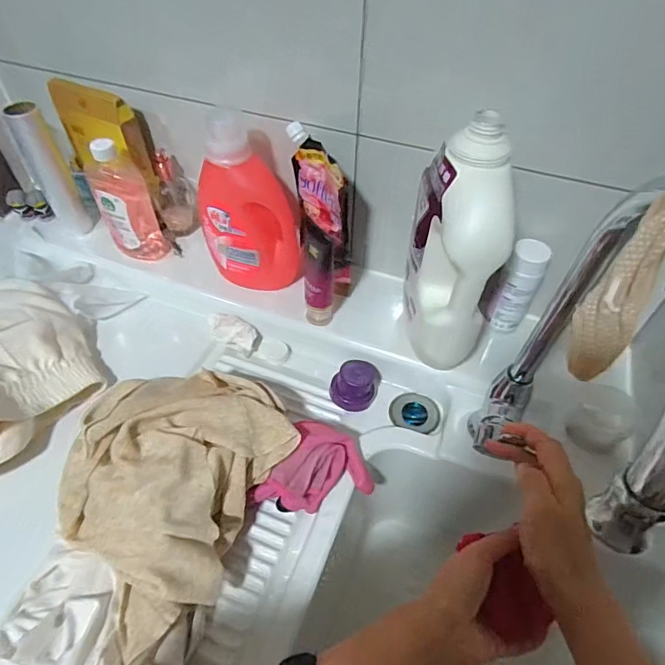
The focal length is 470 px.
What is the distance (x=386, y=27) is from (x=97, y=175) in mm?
432

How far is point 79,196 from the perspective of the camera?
2.426 ft

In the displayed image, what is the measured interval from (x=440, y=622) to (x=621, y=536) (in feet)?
0.506

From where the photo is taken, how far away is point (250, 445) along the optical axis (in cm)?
49.0

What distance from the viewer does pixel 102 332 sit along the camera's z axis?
2.260ft

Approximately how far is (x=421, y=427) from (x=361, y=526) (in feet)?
0.544

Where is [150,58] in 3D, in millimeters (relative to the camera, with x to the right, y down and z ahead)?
(-334, -501, 851)

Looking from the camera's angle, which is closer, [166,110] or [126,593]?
[126,593]

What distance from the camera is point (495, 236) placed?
42.9 cm

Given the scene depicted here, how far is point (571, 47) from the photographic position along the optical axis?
526mm

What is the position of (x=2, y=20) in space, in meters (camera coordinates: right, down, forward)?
(-0.468, -0.442, 0.659)

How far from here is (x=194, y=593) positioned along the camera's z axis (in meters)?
0.401

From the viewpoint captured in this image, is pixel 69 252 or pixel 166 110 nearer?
pixel 166 110

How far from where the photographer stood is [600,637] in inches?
11.28

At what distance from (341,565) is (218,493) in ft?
0.802

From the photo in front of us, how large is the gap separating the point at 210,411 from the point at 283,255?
25.2cm

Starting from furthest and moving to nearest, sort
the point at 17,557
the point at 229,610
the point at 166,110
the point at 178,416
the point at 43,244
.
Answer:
1. the point at 43,244
2. the point at 166,110
3. the point at 17,557
4. the point at 178,416
5. the point at 229,610

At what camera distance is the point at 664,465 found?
202 mm

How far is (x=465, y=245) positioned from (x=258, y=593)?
0.394 metres

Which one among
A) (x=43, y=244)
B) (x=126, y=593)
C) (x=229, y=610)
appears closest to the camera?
(x=126, y=593)

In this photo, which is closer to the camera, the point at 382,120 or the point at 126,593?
the point at 126,593

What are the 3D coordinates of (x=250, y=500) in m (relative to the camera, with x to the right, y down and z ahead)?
(-0.087, 0.179, 0.496)

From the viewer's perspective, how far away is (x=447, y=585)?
33.7 cm
